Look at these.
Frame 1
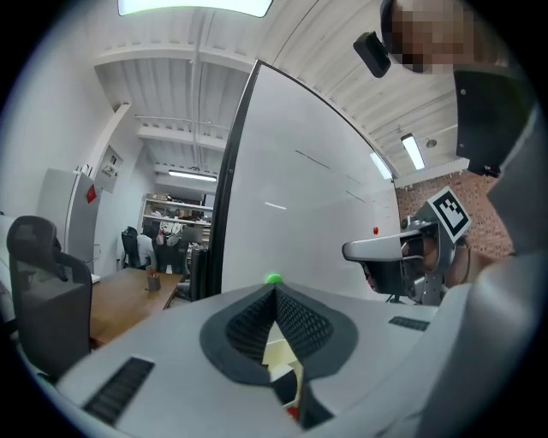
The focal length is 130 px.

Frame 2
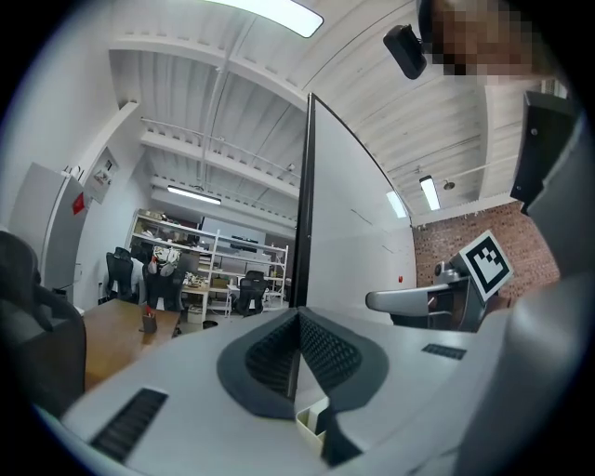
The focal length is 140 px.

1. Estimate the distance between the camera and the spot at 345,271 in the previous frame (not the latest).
Maybe 335 mm.
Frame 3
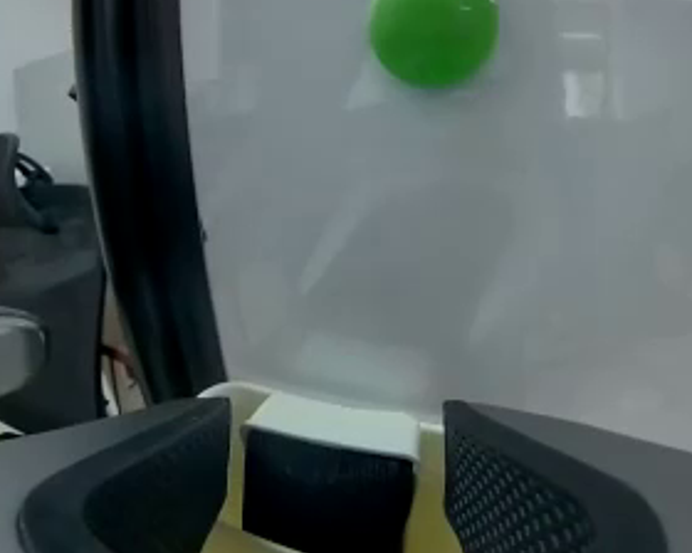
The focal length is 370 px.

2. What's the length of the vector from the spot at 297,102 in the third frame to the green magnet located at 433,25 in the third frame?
It comes to 45 mm.
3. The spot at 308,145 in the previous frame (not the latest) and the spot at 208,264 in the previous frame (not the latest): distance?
Estimated: 3897 mm.
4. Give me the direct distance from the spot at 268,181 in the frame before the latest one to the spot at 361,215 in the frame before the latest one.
About 2774 mm.
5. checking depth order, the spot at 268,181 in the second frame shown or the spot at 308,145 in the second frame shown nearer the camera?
The spot at 308,145 in the second frame shown is in front.
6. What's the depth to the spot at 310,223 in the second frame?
Looks like 232 mm.
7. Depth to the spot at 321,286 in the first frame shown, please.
Close to 279 mm.
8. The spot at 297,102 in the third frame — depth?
I'd say 102 mm.
